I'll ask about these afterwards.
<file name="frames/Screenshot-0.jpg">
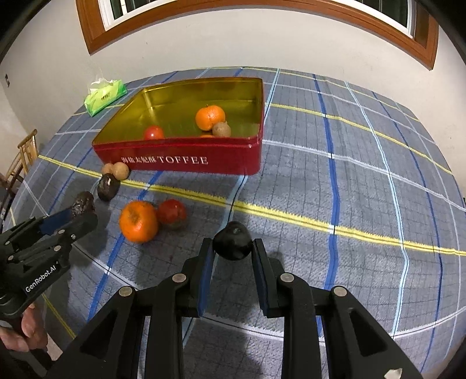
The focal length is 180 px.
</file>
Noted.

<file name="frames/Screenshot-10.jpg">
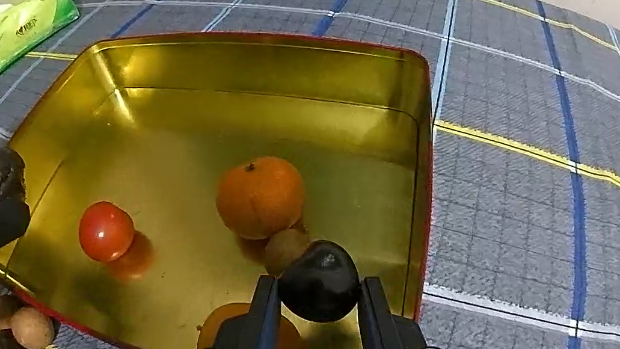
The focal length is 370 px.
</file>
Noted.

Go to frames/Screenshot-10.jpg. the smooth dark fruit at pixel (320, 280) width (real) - 2.6 cm
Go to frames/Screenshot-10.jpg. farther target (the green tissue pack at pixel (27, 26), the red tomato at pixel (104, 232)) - the green tissue pack
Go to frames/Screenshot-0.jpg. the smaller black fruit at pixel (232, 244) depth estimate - 11.1 cm
